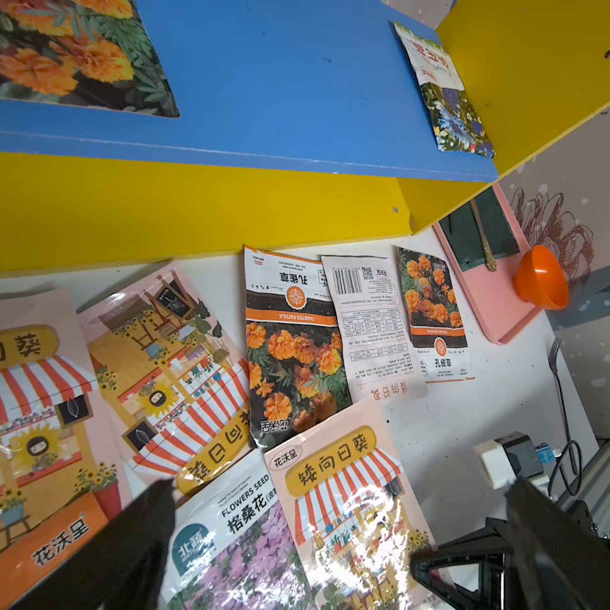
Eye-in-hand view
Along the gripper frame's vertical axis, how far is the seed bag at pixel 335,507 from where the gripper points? 0.206 metres down
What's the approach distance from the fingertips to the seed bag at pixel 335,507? 0.132 metres
